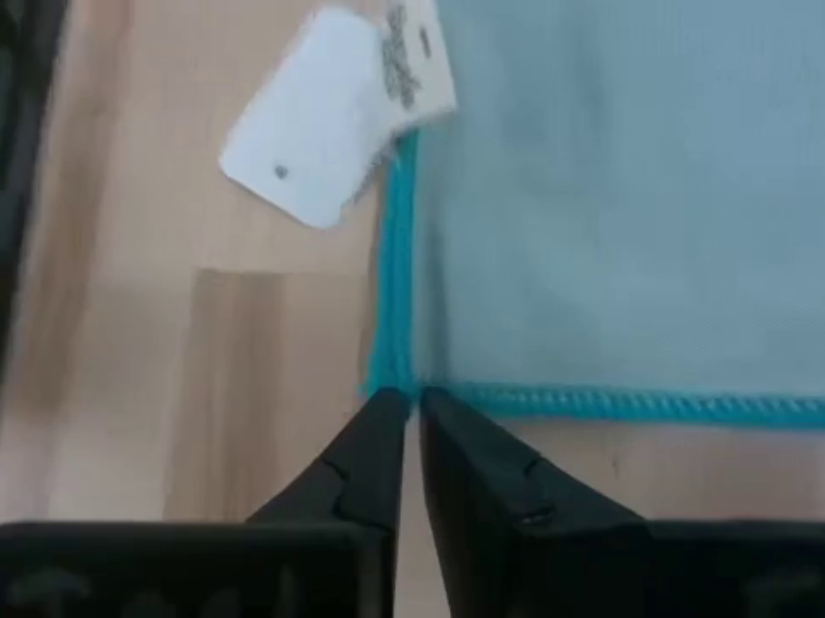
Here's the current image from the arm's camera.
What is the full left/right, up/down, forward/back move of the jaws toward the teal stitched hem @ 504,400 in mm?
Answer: 19 mm right, 1 mm up, 1 mm forward
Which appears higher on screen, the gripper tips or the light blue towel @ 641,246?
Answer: the light blue towel @ 641,246
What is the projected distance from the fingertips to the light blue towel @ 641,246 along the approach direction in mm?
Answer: approximately 12 mm
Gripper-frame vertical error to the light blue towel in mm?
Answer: 29 mm up
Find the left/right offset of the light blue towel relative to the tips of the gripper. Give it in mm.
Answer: 47 mm right
